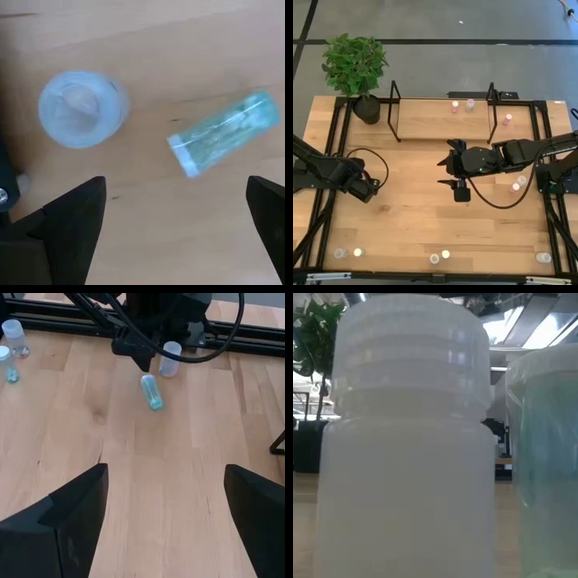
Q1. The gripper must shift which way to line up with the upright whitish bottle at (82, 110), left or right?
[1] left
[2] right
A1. [1] left

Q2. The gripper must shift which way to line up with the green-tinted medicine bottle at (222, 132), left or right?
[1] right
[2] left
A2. [1] right

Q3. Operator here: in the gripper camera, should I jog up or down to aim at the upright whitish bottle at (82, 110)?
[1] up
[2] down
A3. [1] up

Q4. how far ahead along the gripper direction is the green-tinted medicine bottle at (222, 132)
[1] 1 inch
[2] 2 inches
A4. [2] 2 inches

